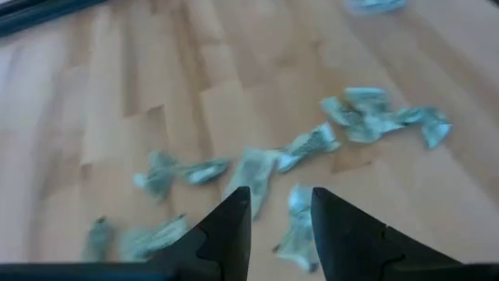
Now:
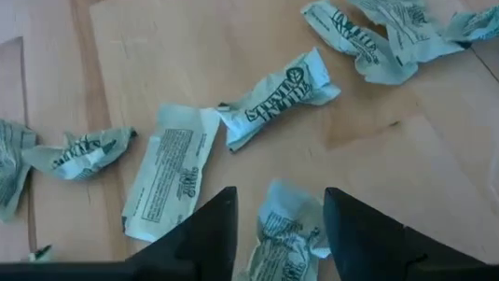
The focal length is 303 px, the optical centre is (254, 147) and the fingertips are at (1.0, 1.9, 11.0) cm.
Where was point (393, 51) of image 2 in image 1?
[368, 126]
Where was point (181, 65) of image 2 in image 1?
[253, 127]
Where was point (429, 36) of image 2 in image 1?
[387, 119]
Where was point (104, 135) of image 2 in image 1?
[215, 161]
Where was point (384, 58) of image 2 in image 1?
[363, 129]
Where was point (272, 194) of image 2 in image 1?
[295, 192]
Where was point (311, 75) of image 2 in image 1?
[325, 135]
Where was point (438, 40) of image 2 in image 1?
[391, 121]
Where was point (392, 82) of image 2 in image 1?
[366, 141]
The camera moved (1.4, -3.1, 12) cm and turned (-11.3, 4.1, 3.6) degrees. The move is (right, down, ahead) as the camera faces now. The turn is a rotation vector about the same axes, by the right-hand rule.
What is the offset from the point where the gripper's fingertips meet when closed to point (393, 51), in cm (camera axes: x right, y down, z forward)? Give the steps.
Match in image 1: (368, 126)
Lens distortion: small
With the camera's turn undone = (368, 126) rotated by (11.3, -4.1, -3.6) degrees = (344, 59)
Disparity in x = 344 - 393 = -49 px
Pixels from centre = 344 - 254 = 90 px
Depth = (focal length · move right - pixels from centre · move ahead) / disparity = (303 · 1.4 - 90 · 12) / (-49) = (424.2 - 1080) / (-49) = -655.8 / (-49) = 13.4 cm
Right of the camera = (x - centre x) · depth / focal length = (393 - 254) · 13.4 / 303 = 6.1 cm
Down from the camera = (y - centre y) · depth / focal length = (51 - 147) · 13.4 / 303 = -4.2 cm
Offset = (right, down, depth) - fingertips = (6.1, -4.2, 13.4) - (1.0, 1.9, 11.0) = (5.1, -6.1, 2.4) cm
Is that point where the fingertips would close? no
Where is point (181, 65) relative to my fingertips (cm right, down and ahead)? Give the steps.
Match in image 1: (253, 127)
Lens distortion: small
With the camera's turn undone = (253, 127) rotated by (11.3, -4.1, -3.6) degrees = (228, 66)
Disparity in x = 228 - 181 = 47 px
Pixels from centre = 228 - 254 = -26 px
Depth = (focal length · move right - pixels from centre · move ahead) / disparity = (303 · 1.4 - (-26) · 12) / 47 = (424.2 - (-312)) / 47 = 736.2 / 47 = 15.7 cm
Right of the camera = (x - centre x) · depth / focal length = (181 - 254) · 15.7 / 303 = -3.8 cm
Down from the camera = (y - centre y) · depth / focal length = (65 - 147) · 15.7 / 303 = -4.2 cm
Offset = (right, down, depth) - fingertips = (-3.8, -4.2, 15.7) - (1.0, 1.9, 11.0) = (-4.8, -6.1, 4.7) cm
Is that point where the fingertips would close? no
